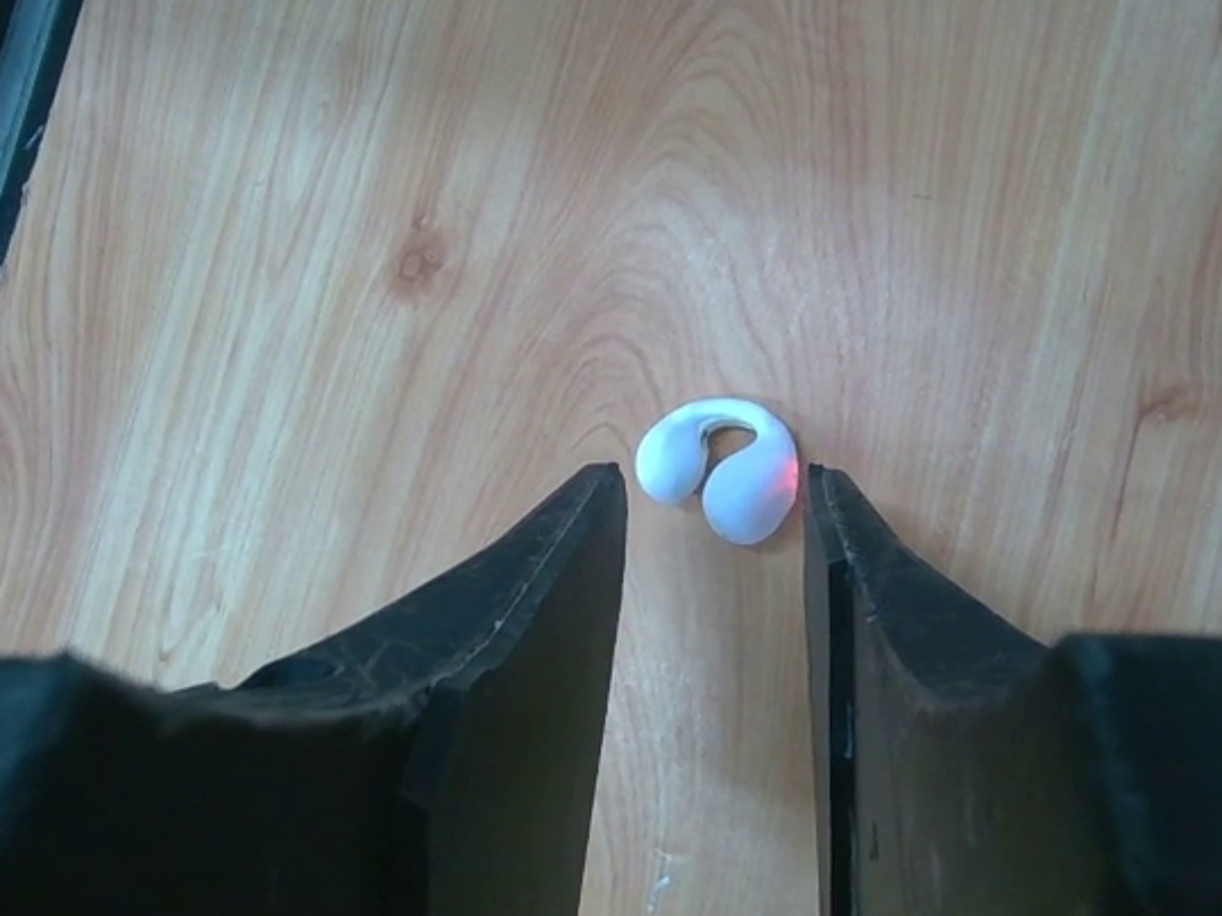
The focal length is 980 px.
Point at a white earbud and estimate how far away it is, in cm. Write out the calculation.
Pixel: (753, 479)
Edges: (703, 498), (755, 405)
Size in pixels = sqrt((755 - 703)^2 + (498 - 405)^2) = 107 px
True size ≈ 1.8 cm
Distance from the camera = focal length * true size / size in pixels = 980 * 1.8 / 107 = 16.5 cm
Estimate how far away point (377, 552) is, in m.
0.193
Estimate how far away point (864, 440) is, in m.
0.166
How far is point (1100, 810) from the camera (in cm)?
3.1
